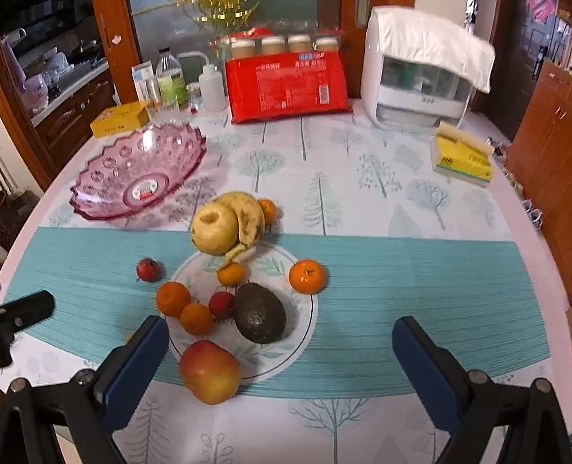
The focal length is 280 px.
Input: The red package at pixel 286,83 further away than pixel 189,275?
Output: yes
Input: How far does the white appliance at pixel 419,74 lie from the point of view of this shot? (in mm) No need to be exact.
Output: 478 mm
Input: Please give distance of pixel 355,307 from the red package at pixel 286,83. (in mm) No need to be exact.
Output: 494 mm
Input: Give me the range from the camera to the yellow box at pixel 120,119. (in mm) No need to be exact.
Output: 611 mm
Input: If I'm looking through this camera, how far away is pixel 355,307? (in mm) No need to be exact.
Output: 331 mm
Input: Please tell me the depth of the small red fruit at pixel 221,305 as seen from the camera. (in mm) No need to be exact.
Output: 307 mm
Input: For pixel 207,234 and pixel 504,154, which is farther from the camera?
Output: pixel 504,154
